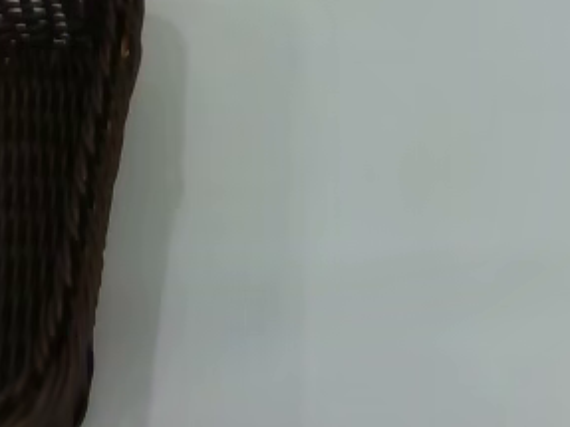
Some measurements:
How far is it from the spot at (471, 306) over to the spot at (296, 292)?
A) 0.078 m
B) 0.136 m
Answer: A
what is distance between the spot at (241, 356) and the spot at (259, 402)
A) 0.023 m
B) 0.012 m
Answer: A
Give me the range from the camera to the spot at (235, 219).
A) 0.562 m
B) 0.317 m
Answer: A
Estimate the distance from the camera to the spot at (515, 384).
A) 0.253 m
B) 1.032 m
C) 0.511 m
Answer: C
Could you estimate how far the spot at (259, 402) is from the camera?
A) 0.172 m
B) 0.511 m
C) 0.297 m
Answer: B
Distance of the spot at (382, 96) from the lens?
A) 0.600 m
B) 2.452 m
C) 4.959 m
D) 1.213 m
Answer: A
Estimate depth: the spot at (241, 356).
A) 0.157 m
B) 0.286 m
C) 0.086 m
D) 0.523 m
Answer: D
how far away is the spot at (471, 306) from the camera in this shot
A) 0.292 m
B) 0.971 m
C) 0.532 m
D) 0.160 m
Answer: C
